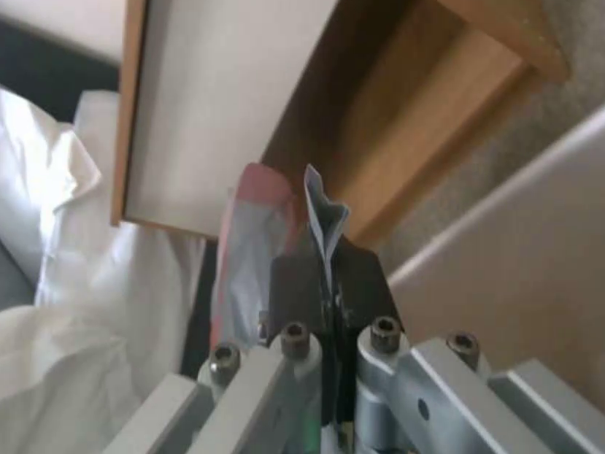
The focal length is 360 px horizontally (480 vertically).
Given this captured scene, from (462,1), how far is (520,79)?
14.3 centimetres

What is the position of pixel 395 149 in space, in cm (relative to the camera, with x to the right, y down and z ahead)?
(14.4, -9.0, 55.9)

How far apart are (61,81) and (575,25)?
81.6cm

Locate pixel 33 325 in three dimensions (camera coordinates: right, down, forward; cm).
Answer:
(-32.0, 8.8, 40.0)

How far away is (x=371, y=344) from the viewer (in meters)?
0.095

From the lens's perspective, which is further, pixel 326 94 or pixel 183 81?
pixel 326 94

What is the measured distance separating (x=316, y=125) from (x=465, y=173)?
0.347 m

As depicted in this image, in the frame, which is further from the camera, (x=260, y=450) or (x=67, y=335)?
(x=67, y=335)

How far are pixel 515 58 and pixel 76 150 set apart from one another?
0.632m

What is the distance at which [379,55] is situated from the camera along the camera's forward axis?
24.34 inches

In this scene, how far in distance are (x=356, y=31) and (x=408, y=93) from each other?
19.4 cm

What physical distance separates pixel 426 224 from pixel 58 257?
0.570 metres

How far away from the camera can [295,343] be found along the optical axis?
90mm

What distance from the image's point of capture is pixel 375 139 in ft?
1.969

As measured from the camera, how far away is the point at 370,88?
62.8cm

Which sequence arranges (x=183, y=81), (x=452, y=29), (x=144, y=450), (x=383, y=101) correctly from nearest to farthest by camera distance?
(x=144, y=450)
(x=183, y=81)
(x=452, y=29)
(x=383, y=101)

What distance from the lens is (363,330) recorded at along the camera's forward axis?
3.94 inches

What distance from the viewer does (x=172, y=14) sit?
1.006ft

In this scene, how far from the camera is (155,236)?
58.3cm

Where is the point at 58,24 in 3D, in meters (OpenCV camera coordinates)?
(-0.454, -0.282, 0.637)

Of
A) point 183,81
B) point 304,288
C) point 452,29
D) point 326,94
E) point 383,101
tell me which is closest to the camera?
point 304,288

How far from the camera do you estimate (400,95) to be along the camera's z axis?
561 mm

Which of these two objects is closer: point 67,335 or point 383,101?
point 67,335
